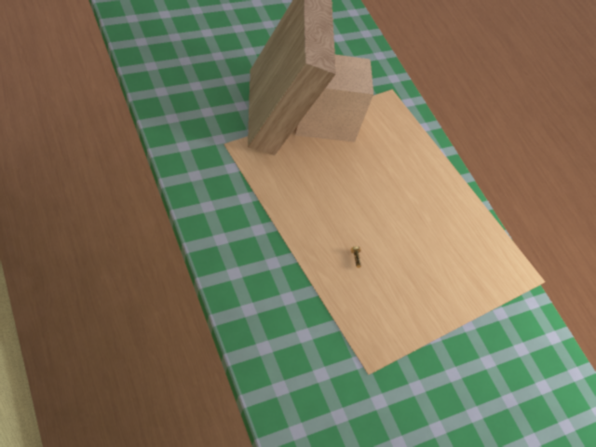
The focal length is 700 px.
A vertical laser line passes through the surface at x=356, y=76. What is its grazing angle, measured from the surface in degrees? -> 90
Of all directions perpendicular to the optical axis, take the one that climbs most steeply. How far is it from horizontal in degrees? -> 35
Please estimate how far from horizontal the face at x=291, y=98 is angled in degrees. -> 90
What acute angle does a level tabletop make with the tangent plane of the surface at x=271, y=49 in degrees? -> 74
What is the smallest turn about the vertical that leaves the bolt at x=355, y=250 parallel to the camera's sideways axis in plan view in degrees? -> 84
